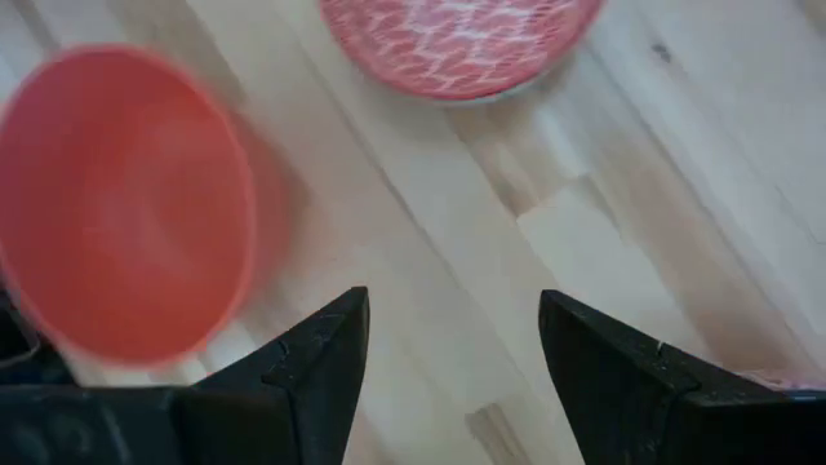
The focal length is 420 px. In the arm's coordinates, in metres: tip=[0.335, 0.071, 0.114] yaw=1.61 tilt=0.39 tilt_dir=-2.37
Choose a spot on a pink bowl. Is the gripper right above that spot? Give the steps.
Pink bowl: pixel (460, 38)
Going straight down, the gripper lands at: (498, 254)
Gap right in the image ≈ -0.021 m
Gap up in the image ≈ 0.113 m
Image right, in the arm's axes = (cos(yaw), sin(yaw)) = (cos(1.61), sin(1.61)) = (-0.039, 0.999)
Image up, in the arm's axes = (-sin(yaw), cos(yaw)) = (-0.999, -0.039)
Move = gap right × image right + gap up × image up = -0.021 × (-0.039, 0.999) + 0.113 × (-0.999, -0.039) = (-0.112, -0.025) m
New position = tip + move = (0.335, 0.071) + (-0.112, -0.025) = (0.223, 0.046) m
Length of the move = √((-0.112)² + (-0.025)²) = 0.115 m
Lined up (within 0.02 m)? 0.115 ≥ 0.02, so no
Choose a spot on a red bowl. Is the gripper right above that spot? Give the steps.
Red bowl: pixel (116, 194)
Going straight down, the gripper lands at: (498, 254)
Gap right in the image ≈ -0.222 m
Gap up in the image ≈ 0.033 m
Image right, in the arm's axes = (cos(yaw), sin(yaw)) = (cos(1.61), sin(1.61)) = (-0.039, 0.999)
Image up, in the arm's axes = (-sin(yaw), cos(yaw)) = (-0.999, -0.039)
Move = gap right × image right + gap up × image up = -0.222 × (-0.039, 0.999) + 0.033 × (-0.999, -0.039) = (-0.024, -0.223) m
New position = tip + move = (0.335, 0.071) + (-0.024, -0.223) = (0.311, -0.152) m
Length of the move = √((-0.024)² + (-0.223)²) = 0.224 m
Lined up (within 0.02 m)? 0.224 ≥ 0.02, so no
